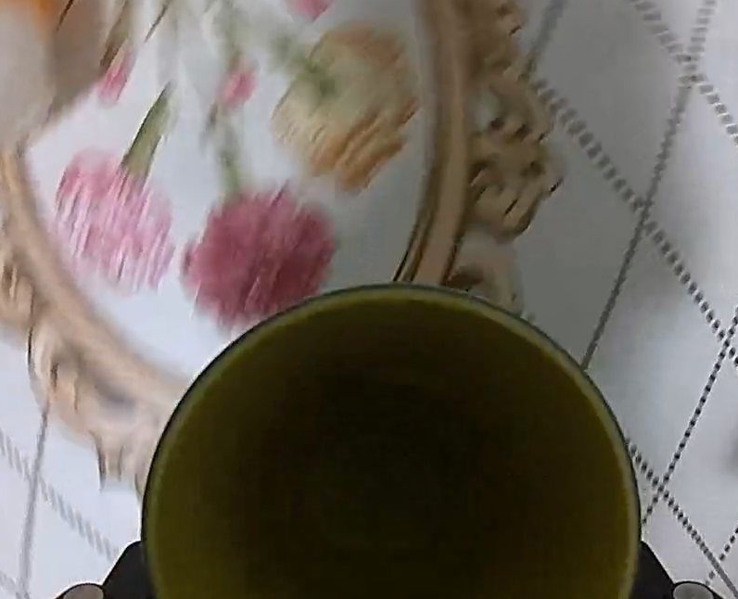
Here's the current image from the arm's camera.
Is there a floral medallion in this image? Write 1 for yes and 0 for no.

1

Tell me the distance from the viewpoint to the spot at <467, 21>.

17 centimetres.

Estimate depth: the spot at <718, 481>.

19 centimetres.

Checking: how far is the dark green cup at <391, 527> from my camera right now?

15 centimetres.

